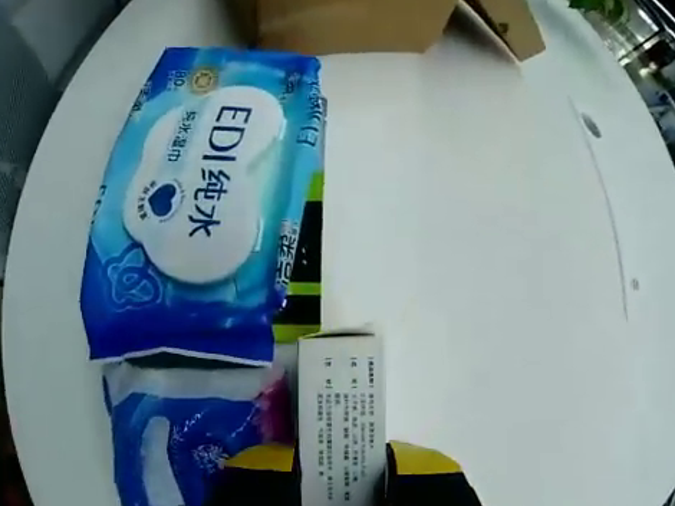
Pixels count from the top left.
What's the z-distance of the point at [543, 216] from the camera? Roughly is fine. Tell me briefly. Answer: 21cm or so.
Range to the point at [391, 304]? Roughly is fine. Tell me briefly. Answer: I'd estimate 16cm.
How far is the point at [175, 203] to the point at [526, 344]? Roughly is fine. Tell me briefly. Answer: Looks like 23cm.
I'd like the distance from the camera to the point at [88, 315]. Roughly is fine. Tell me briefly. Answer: It's 11cm away.
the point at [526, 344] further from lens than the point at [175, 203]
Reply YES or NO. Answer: YES
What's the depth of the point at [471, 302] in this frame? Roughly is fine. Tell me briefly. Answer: Approximately 17cm.
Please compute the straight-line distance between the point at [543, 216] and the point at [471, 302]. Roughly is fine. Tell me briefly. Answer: 11cm or so.
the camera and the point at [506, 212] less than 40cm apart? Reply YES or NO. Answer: YES
